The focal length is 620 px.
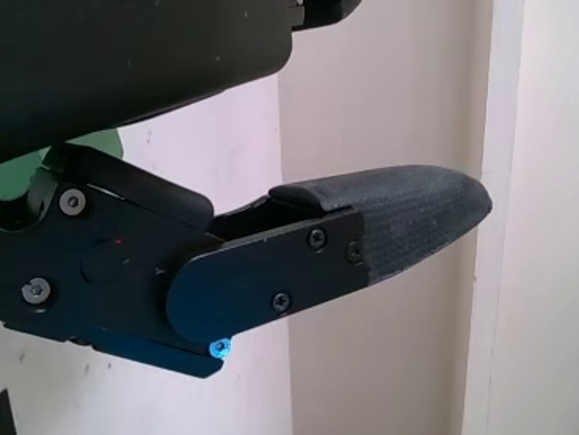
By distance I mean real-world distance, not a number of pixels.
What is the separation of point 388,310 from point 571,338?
19.9 centimetres

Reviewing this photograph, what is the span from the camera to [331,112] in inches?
24.44

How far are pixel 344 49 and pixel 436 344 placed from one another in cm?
33.5

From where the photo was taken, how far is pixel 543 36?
0.580 m

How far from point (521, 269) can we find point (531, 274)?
1.1 cm

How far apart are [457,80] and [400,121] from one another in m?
0.065

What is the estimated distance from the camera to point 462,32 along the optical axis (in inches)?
23.01

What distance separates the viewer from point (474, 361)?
0.661 m

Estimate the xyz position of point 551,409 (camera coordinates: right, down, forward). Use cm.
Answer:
(29.4, 21.6, 72.4)

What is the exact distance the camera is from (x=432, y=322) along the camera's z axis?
68.5cm

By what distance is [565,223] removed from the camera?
2.115 feet

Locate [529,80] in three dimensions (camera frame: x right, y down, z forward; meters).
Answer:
(0.225, -0.129, 0.594)

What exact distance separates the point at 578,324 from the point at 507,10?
1.134 ft

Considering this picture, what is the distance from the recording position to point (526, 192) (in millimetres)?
634

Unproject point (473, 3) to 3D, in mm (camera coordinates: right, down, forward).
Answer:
(168, -197, 575)

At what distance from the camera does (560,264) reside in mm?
661

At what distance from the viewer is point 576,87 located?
59.6 centimetres
